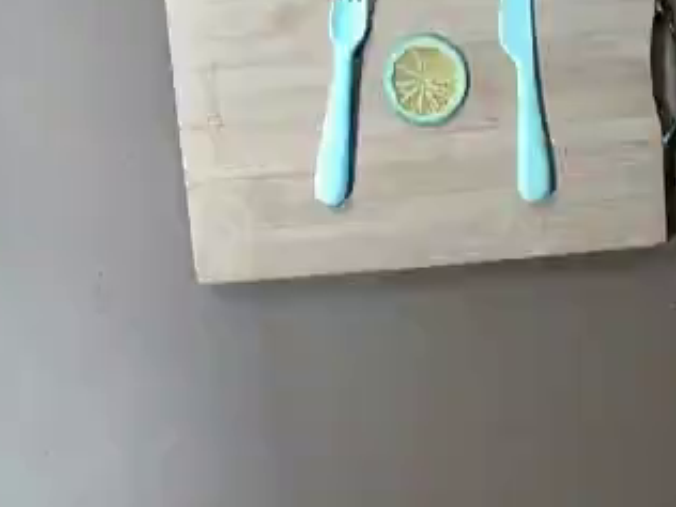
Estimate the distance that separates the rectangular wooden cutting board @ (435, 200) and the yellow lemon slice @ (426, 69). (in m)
About 0.09 m.
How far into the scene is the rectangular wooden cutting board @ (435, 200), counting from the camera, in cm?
It's roughly 58 cm from the lens.
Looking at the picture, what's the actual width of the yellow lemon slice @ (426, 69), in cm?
Around 6 cm across.
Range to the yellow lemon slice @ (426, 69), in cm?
It's about 57 cm away.
